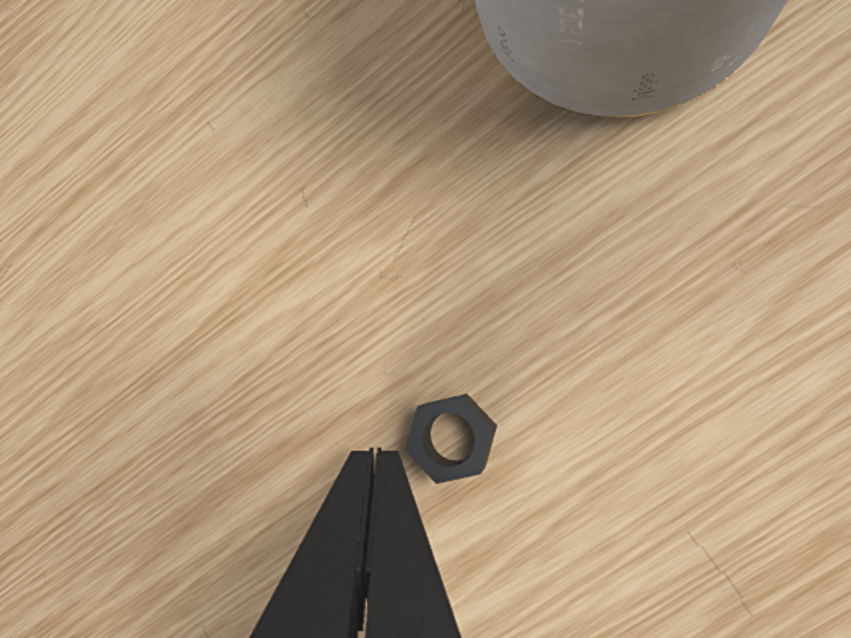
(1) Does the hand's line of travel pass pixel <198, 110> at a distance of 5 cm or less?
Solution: No.
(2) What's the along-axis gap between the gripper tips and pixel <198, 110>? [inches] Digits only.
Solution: 2.6
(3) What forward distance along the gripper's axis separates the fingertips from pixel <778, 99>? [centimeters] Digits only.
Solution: 3.0
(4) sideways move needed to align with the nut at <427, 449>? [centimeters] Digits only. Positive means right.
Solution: +1.3
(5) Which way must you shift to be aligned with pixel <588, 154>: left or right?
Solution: right
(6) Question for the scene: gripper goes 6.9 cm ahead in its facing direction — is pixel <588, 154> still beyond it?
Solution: No.
